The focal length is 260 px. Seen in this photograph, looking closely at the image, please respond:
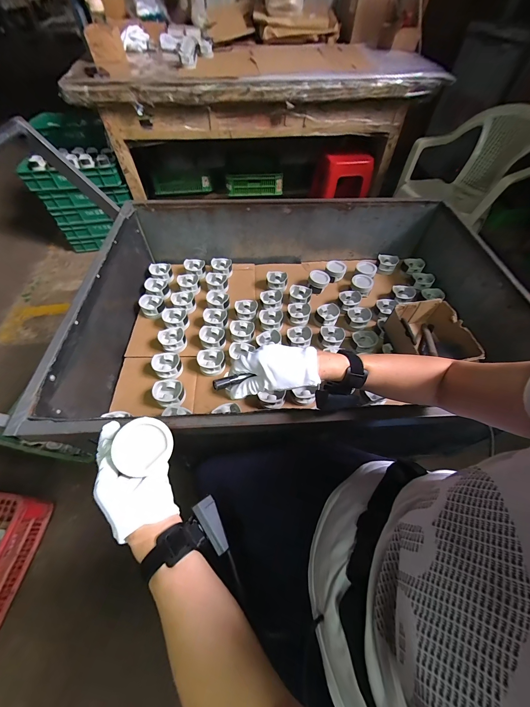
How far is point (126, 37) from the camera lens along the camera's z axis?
127.5 cm

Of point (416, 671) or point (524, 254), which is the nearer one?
point (416, 671)

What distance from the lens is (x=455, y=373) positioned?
1.192 feet

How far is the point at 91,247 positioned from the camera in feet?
5.53

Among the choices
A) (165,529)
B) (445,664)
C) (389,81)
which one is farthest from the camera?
(389,81)

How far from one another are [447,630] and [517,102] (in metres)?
2.02

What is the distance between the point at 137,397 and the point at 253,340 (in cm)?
36.6

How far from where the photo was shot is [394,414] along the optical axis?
0.47 meters

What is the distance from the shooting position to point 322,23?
1.41 meters

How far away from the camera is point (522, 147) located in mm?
1294

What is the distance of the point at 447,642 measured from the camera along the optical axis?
7.19 inches

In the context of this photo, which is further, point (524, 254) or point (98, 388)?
point (524, 254)

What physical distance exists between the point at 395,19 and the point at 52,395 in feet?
7.99

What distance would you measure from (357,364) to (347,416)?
0.12 metres

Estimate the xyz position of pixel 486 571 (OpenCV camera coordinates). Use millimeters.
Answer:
(161, 160, 191)

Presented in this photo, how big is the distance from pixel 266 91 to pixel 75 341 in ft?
4.43

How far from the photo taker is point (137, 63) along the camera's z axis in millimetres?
1308

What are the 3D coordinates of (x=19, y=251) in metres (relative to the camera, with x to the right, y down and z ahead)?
(-1.751, -0.730, 1.868)

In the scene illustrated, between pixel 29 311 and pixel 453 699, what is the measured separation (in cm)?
194.5

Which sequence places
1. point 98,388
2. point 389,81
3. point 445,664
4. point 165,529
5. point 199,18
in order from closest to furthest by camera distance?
point 445,664, point 165,529, point 98,388, point 389,81, point 199,18

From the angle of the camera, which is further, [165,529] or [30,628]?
[30,628]

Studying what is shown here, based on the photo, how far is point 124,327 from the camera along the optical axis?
81.7 centimetres

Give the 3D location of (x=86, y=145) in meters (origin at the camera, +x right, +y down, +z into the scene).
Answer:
(-1.000, -1.166, 1.466)
